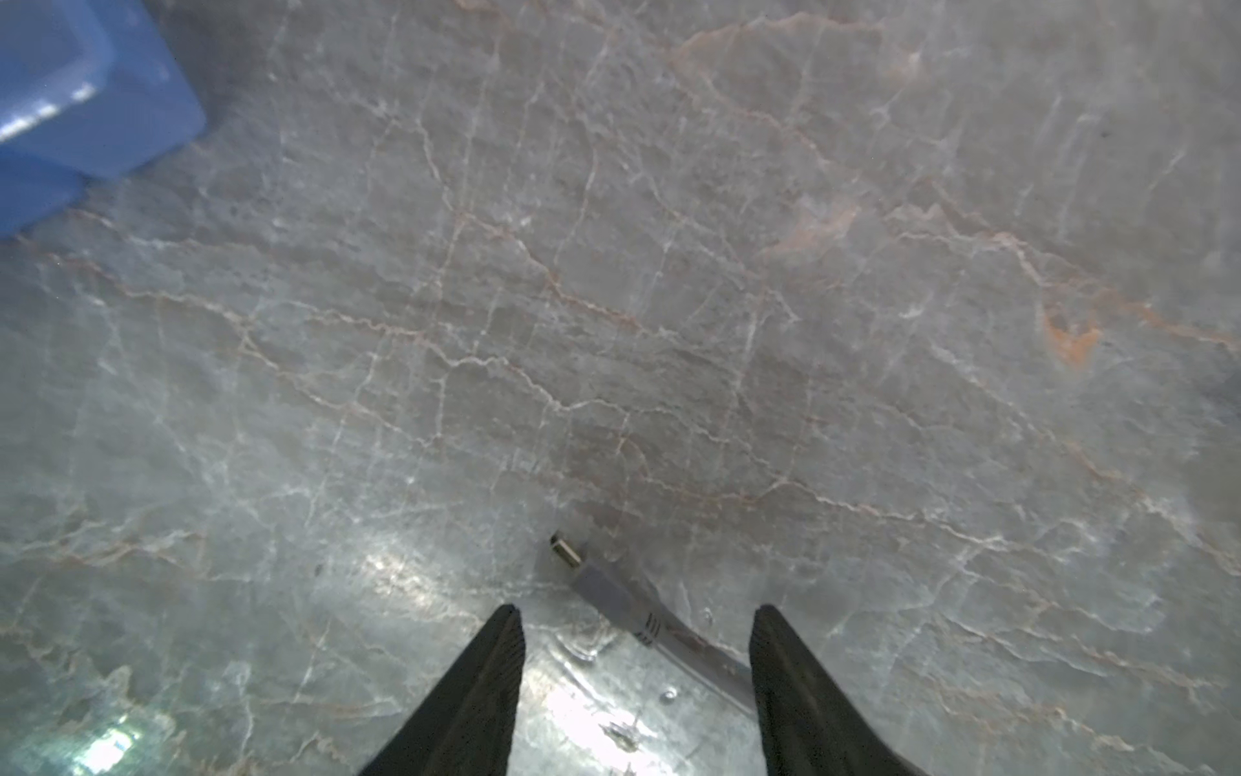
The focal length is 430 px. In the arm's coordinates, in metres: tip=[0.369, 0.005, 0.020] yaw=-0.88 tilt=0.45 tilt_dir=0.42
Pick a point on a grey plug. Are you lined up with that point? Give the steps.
Grey plug: at (605, 594)
Where the gripper would land: (624, 599)
Error right in the picture ≈ -0.005 m
Error up in the picture ≈ 0.002 m
Picture right, in the arm's axes = (cos(yaw), sin(yaw)) = (cos(-0.88), sin(-0.88)) = (0.637, -0.771)
Picture up, in the arm's axes = (-sin(yaw), cos(yaw)) = (0.771, 0.637)
Move = error right × picture right + error up × picture up = -0.005 × (0.637, -0.771) + 0.002 × (0.771, 0.637) = (-0.002, 0.005) m
Goal = tip + move = (0.369, 0.005) + (-0.002, 0.005) = (0.367, 0.010) m
Length of the move = √((-0.002)² + 0.005²) = 0.005 m
Lined up (within 0.02 m)? 0.005 < 0.02, so yes
